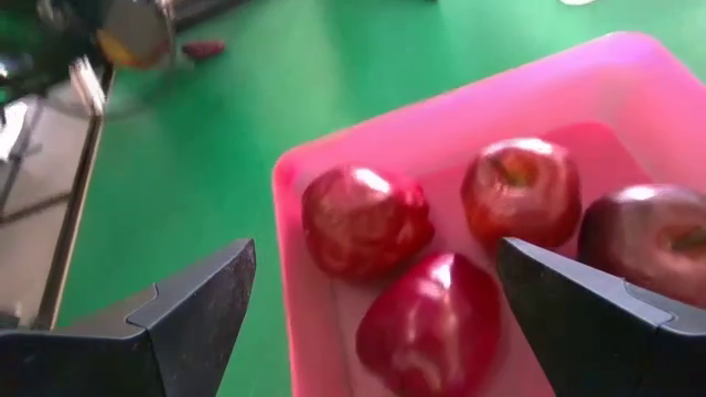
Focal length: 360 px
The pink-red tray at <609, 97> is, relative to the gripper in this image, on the right.
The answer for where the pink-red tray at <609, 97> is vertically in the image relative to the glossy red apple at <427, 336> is up.
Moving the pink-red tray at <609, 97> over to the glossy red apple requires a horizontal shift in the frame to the left.
